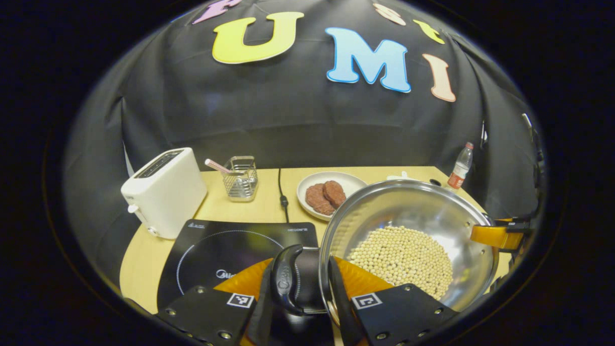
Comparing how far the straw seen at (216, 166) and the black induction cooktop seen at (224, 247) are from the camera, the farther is the straw.
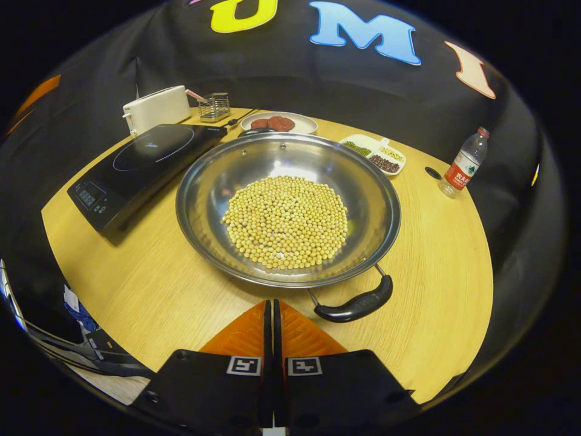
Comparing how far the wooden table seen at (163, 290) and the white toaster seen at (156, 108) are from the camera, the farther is the white toaster.
